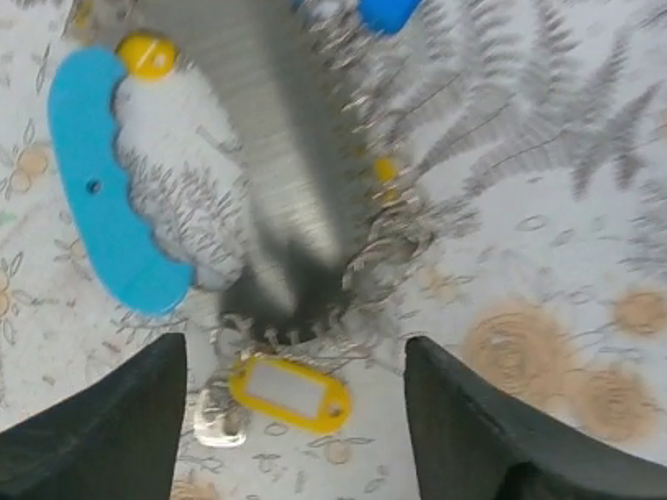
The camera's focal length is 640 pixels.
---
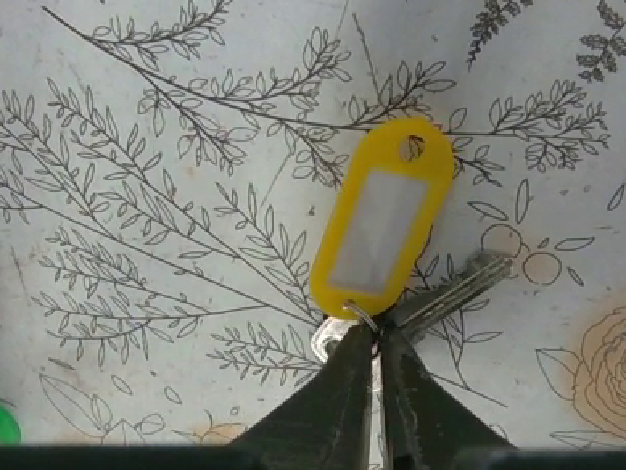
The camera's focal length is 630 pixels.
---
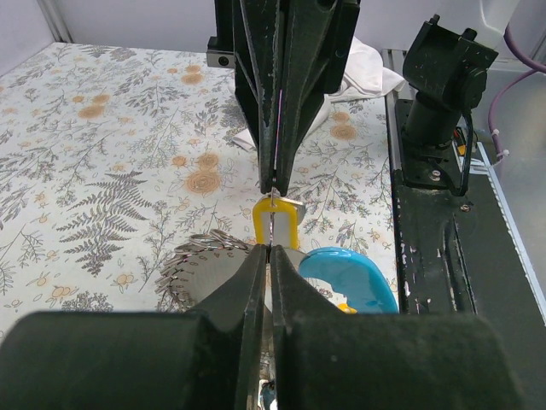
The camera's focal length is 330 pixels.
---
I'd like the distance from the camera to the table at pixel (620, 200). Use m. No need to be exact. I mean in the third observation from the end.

0.27 m

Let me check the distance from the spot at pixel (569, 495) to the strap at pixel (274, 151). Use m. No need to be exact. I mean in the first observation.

0.22 m

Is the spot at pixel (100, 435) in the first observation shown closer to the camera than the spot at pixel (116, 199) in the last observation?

yes

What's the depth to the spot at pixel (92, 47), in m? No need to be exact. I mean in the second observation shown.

0.14 m

